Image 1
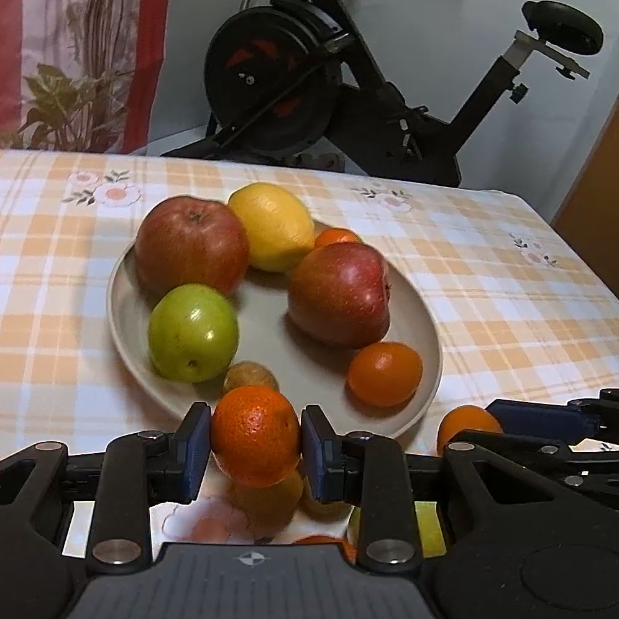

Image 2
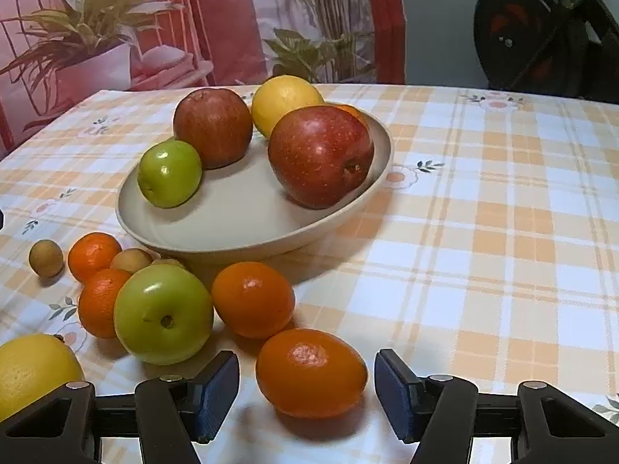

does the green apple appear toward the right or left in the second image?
Left
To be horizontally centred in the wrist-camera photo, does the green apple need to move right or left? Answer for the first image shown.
Right
